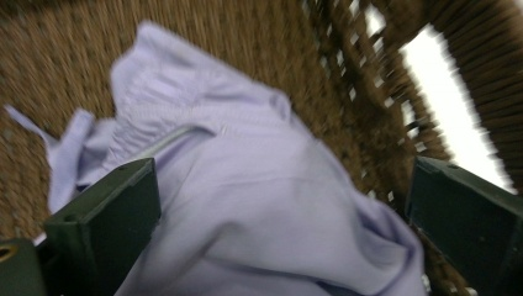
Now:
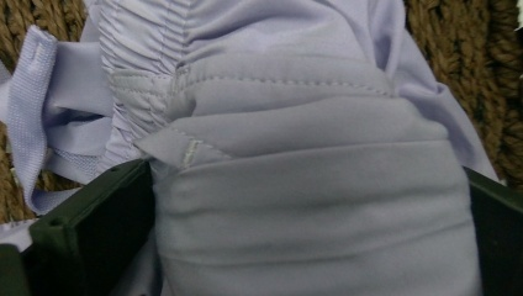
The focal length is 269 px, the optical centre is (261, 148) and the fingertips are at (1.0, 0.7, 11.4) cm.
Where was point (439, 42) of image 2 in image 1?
[316, 118]
